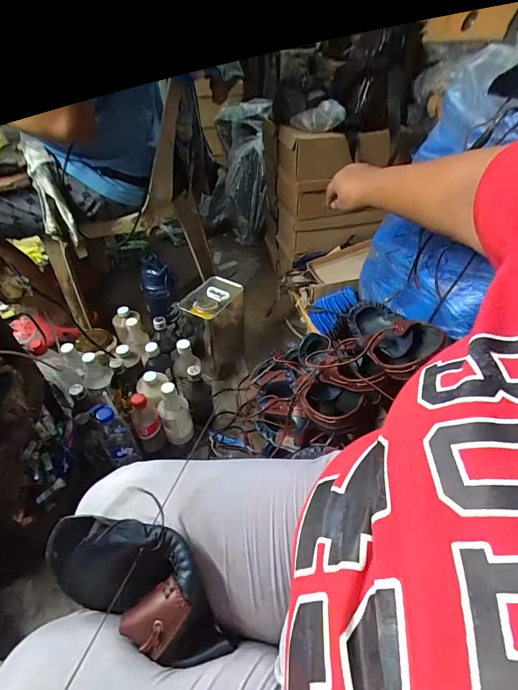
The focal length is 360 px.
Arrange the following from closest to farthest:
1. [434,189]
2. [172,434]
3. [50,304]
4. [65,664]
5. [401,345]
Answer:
1. [65,664]
2. [434,189]
3. [401,345]
4. [172,434]
5. [50,304]

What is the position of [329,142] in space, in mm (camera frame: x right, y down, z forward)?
(188, -536, 958)

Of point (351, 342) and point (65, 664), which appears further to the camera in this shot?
point (351, 342)

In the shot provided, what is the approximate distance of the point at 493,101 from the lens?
538 millimetres

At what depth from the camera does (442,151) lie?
64.3 centimetres

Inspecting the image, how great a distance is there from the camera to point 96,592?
0.323 metres

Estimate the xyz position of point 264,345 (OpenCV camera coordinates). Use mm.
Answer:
(16, 3, 1170)

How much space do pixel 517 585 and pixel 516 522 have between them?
0.069ft

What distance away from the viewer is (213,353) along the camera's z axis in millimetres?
1015

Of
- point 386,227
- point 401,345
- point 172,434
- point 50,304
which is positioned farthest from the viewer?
point 50,304

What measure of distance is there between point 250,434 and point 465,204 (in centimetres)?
68.7

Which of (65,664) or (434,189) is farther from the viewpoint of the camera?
(434,189)

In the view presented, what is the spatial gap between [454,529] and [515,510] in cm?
2.4

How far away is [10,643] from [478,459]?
844 mm

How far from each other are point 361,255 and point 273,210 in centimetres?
32.5

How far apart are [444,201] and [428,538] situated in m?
0.350

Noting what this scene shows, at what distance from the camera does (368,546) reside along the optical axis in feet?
0.659

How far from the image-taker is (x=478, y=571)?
0.137 metres

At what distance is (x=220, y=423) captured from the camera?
0.913m

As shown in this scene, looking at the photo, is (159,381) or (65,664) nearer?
(65,664)

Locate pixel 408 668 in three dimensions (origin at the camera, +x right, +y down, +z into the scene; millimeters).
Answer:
(57, 122, 137)

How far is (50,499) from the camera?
2.421 ft

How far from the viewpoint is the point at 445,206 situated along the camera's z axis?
0.383m
